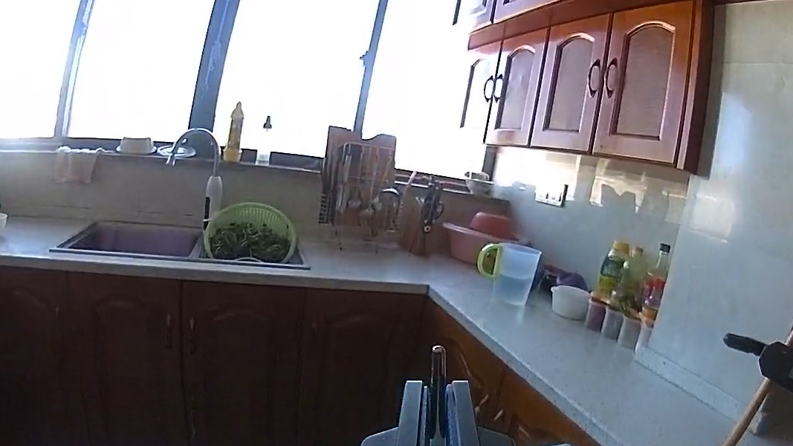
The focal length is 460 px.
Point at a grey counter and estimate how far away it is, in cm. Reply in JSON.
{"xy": [580, 357], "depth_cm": 99.7}
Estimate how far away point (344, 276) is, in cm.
130.7
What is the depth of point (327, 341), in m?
1.305
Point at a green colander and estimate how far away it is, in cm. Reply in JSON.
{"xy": [250, 233], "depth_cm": 140.4}
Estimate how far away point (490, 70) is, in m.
1.709
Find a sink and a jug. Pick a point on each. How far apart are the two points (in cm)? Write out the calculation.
Sink: pixel (134, 240), depth ≈ 131.8 cm
Jug: pixel (514, 276), depth ≈ 133.7 cm
Gap in the image plane ≈ 126.1 cm
Depth gap = 133.7 - 131.8 = 1.9 cm
Total distance = √(gap in the image plane² + depth gap²) = √(126.1² + 1.9²) = 126.1 cm
